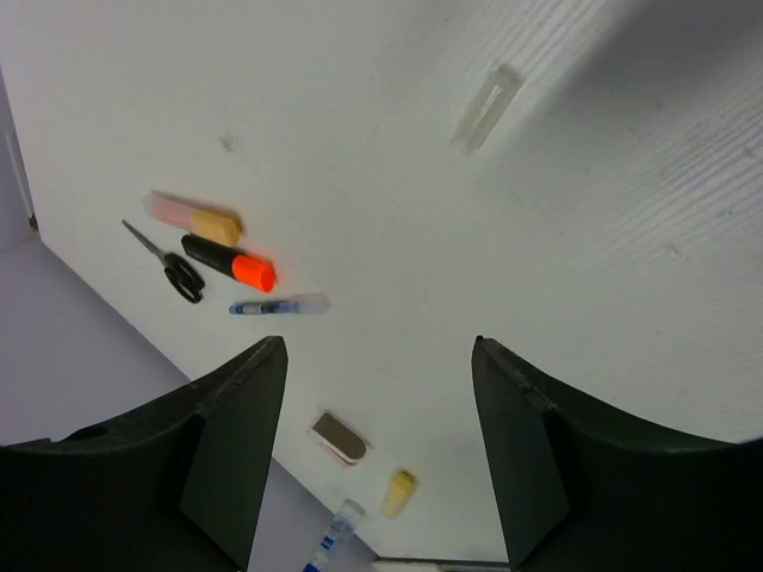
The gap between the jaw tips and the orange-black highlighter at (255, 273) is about 25.5 centimeters.
